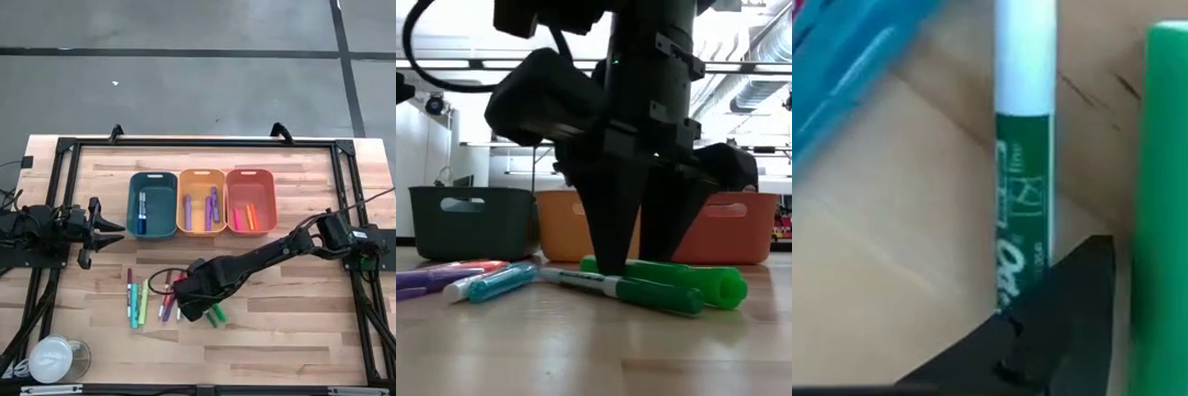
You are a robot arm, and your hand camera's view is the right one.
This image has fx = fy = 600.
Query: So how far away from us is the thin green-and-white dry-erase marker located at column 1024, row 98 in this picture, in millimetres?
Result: Approximately 94 mm.
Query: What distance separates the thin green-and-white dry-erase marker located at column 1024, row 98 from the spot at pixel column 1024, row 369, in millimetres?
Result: Approximately 45 mm.
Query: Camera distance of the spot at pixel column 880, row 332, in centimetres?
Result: Approximately 12.5 cm.
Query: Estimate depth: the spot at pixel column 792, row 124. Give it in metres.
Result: Approximately 0.104 m.
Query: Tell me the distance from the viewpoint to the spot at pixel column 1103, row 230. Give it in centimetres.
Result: Approximately 10.5 cm.
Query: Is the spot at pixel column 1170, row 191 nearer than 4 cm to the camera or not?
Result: Nope.
